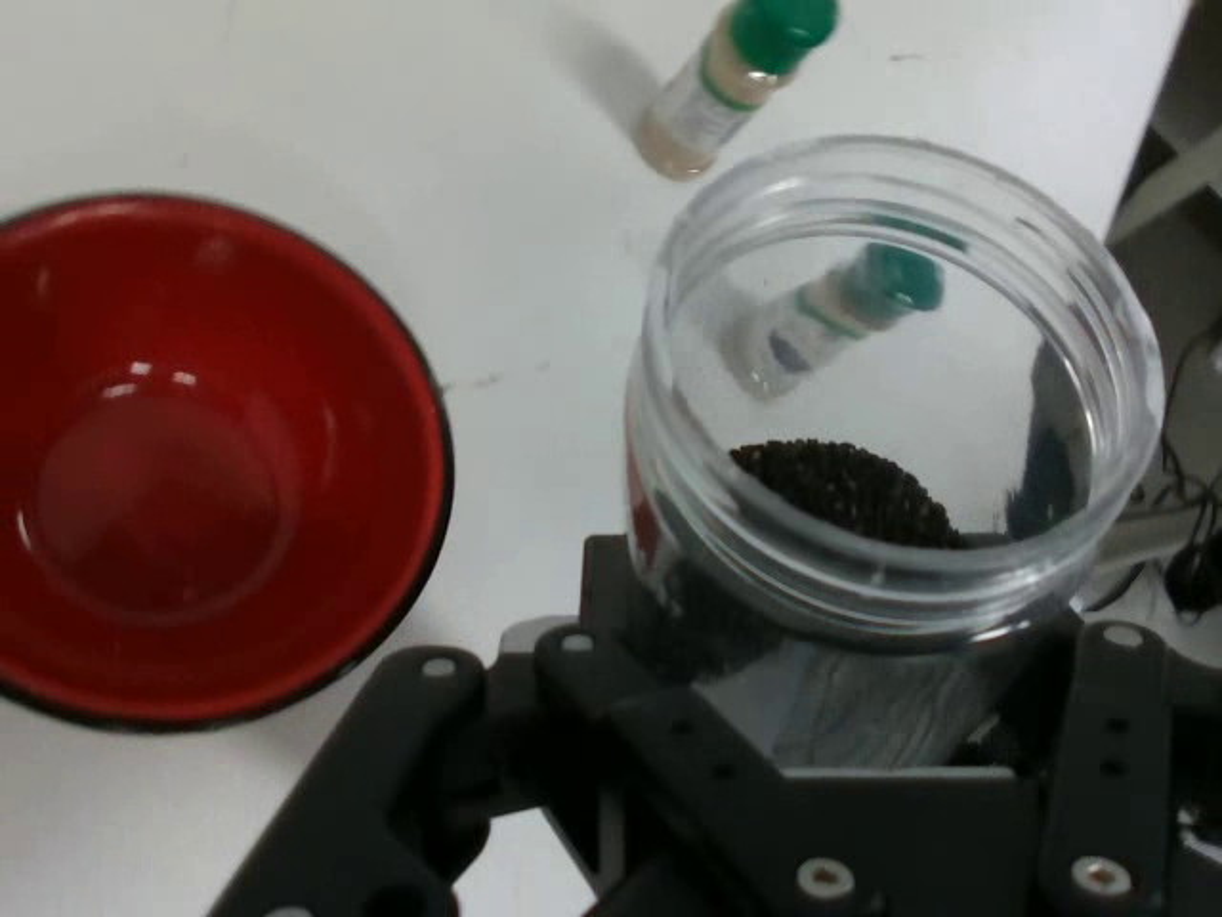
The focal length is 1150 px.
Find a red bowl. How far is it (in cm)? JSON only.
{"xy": [226, 467], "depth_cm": 37.5}
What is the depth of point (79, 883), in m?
0.334
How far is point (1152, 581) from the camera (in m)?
0.786
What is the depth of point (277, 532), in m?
0.375
